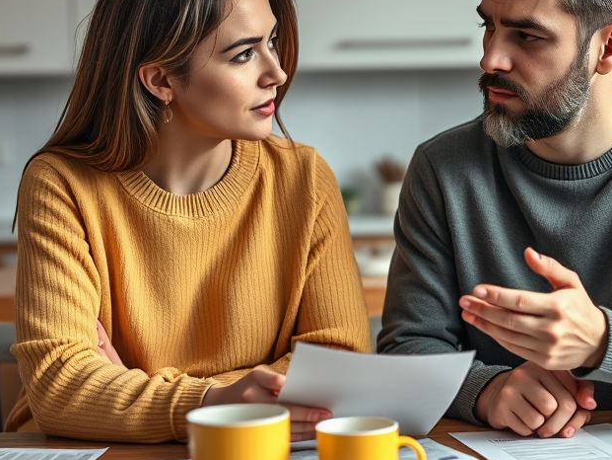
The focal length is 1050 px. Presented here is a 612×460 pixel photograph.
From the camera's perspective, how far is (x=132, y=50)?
5.23ft

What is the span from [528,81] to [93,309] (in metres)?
0.73

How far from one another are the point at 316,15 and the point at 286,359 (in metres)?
2.43

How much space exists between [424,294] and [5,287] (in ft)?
4.57

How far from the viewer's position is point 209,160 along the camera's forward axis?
5.49 feet

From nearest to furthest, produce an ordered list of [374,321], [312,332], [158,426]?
[158,426], [312,332], [374,321]

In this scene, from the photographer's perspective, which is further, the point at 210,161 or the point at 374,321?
the point at 374,321

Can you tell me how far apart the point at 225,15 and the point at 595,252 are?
2.22 feet

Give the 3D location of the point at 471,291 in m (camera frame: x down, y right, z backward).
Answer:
(0.10, 0.26, -1.62)

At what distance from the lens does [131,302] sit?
61.7 inches

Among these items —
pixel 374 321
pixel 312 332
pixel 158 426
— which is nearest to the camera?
pixel 158 426

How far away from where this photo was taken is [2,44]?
383cm

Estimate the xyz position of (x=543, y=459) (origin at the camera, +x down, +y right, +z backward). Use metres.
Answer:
(0.26, 0.27, -1.18)

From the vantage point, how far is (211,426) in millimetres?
999

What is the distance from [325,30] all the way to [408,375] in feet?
9.11

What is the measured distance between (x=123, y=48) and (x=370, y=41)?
2292 millimetres

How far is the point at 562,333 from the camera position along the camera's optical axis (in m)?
1.19

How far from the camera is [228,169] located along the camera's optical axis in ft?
5.54

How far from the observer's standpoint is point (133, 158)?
1.60 metres

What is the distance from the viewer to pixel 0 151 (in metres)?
4.25

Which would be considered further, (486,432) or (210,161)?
(210,161)

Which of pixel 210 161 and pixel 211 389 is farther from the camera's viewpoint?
pixel 210 161

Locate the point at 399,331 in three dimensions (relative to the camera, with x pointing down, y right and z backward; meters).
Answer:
(0.15, 0.14, -1.57)
